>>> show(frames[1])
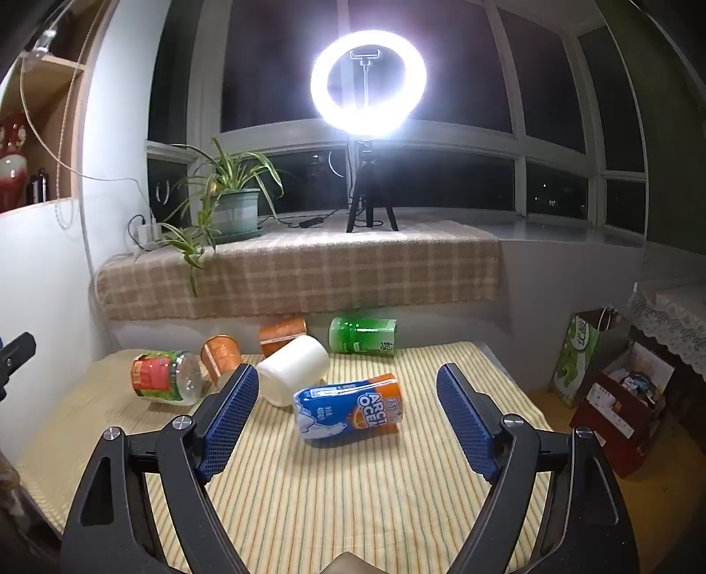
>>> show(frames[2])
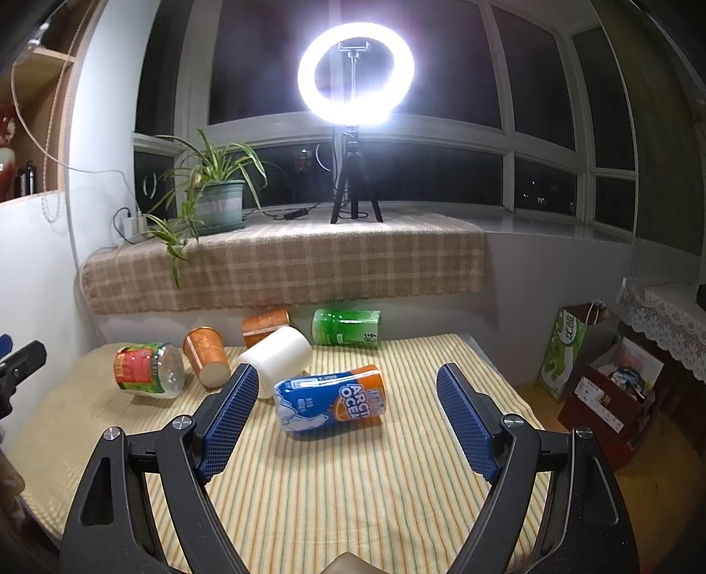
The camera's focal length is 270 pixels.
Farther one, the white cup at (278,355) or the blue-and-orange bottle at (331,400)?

white cup

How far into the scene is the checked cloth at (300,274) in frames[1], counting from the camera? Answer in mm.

463

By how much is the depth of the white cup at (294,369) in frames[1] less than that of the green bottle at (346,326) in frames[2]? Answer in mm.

103

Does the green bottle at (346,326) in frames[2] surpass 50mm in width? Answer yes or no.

Yes.

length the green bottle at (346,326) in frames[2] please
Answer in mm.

111

